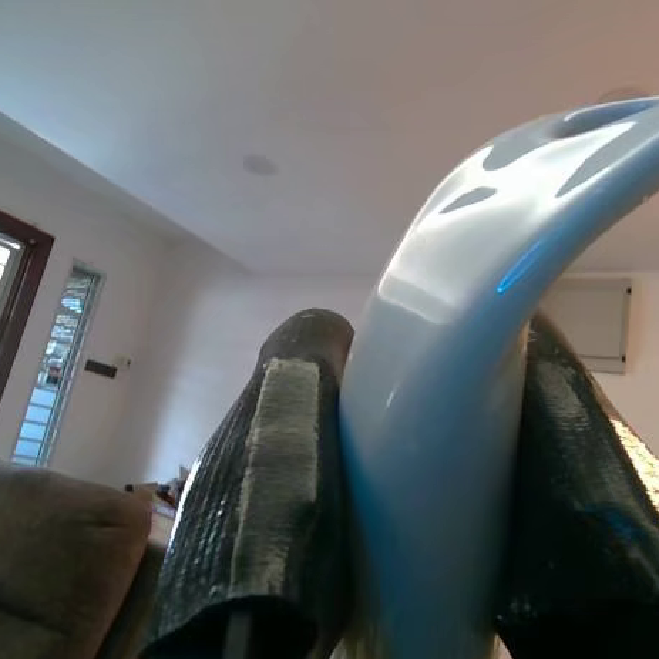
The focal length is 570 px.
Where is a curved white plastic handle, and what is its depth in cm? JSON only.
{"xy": [430, 394], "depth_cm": 5.8}
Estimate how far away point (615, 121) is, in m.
0.066
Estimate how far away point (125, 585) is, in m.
0.879
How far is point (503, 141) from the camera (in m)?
0.074
